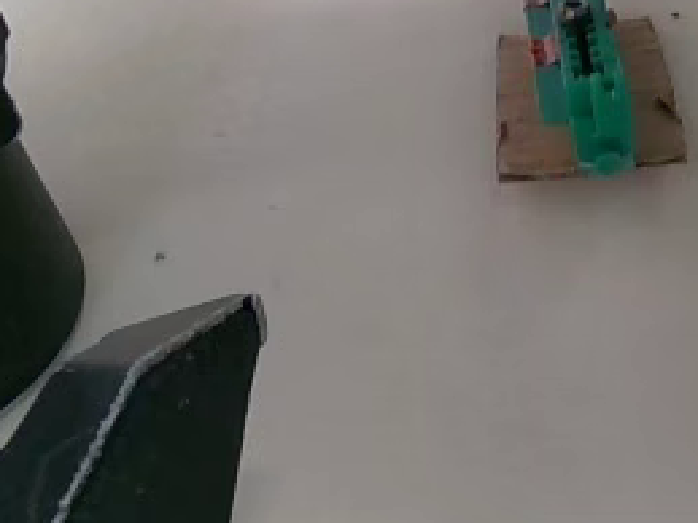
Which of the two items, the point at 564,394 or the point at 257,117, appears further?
the point at 257,117

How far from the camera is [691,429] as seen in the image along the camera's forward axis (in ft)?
0.418

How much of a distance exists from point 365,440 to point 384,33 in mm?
86

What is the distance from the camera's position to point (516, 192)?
0.528 ft

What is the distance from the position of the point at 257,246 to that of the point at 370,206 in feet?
0.059

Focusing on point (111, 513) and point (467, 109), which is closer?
point (111, 513)

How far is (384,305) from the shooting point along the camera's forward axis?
0.151 metres

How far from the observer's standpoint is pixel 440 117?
0.176 m

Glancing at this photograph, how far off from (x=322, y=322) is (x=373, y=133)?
3.9cm

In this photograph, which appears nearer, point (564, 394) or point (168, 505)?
point (168, 505)

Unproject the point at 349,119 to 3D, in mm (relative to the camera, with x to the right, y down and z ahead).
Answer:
(0, -24, 180)

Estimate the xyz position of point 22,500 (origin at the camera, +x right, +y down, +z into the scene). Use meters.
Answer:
(-0.020, 0.014, 0.069)

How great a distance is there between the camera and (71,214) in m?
0.177

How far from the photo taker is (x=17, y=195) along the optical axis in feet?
0.486

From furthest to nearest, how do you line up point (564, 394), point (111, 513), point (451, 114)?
point (451, 114)
point (564, 394)
point (111, 513)

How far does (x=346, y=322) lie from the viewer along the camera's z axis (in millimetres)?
151

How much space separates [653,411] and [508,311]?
0.026 m

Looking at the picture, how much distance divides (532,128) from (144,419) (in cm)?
10.5

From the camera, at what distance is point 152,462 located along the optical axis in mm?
78

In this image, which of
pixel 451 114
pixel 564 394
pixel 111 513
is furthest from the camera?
pixel 451 114

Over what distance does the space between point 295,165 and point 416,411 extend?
0.053m

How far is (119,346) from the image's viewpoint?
0.087m

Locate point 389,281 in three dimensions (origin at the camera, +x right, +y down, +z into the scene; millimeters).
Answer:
(6, 3, 154)
